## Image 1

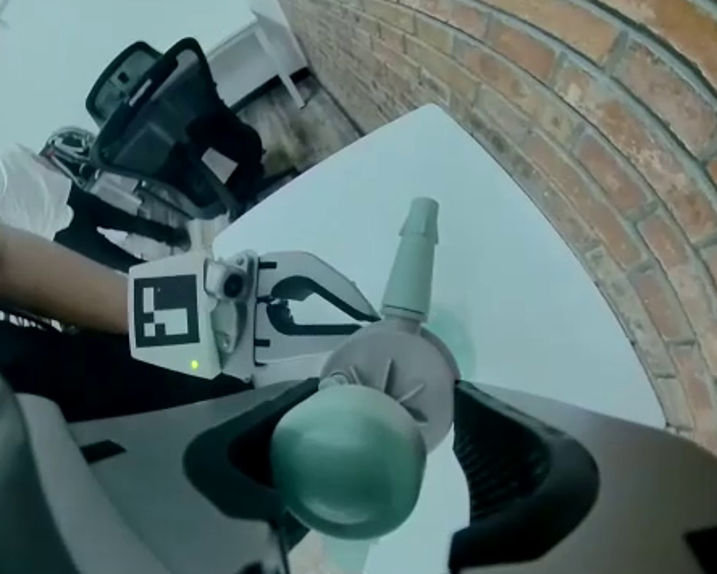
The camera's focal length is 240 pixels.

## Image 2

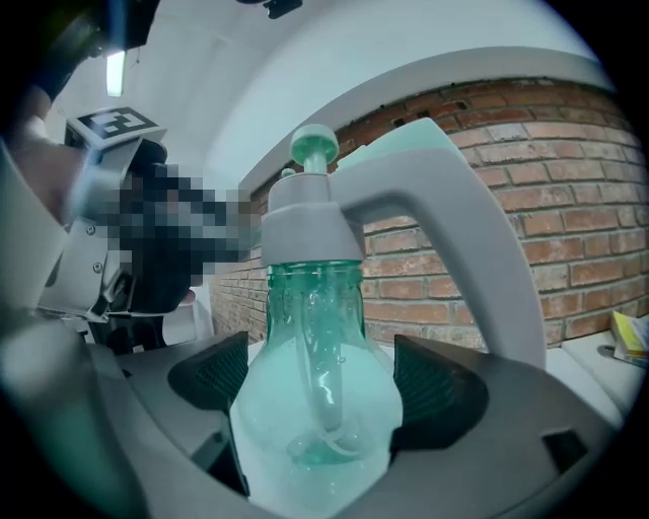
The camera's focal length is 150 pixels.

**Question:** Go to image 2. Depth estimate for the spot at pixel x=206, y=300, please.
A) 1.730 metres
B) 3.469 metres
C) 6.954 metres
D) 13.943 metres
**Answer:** A

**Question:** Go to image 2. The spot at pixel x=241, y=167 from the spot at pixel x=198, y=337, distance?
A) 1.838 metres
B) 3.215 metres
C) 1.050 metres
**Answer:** A

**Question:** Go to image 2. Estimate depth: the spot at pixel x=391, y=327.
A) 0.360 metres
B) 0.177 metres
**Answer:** A

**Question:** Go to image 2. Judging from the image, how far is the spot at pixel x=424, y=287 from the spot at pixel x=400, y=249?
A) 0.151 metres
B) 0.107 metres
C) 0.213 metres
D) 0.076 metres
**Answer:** B

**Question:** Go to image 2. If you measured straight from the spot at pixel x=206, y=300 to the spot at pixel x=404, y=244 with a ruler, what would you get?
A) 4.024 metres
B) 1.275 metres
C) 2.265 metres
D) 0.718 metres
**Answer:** C

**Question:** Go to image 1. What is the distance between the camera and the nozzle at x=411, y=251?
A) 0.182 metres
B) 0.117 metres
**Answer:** B

